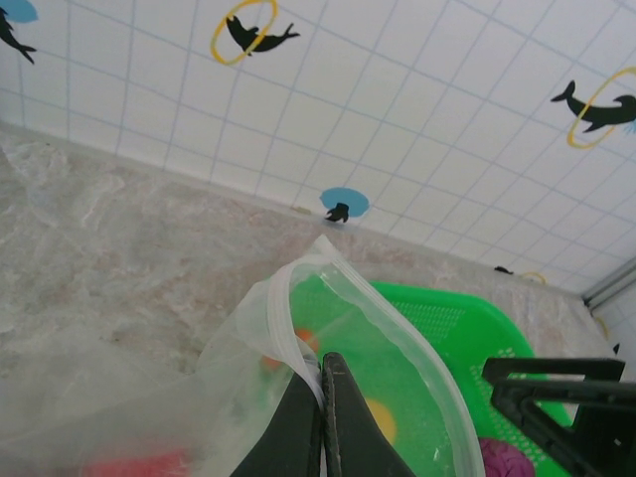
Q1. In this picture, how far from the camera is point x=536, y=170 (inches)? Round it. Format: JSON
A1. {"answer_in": 26}

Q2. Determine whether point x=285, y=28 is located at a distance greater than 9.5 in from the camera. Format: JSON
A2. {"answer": true}

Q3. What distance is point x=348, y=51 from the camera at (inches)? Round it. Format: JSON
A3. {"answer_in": 20}

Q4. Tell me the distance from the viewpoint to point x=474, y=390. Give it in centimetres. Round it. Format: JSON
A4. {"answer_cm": 53}

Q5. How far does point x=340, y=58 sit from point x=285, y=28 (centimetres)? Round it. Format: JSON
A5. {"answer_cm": 8}

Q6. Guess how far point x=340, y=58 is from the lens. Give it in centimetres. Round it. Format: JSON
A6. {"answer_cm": 53}

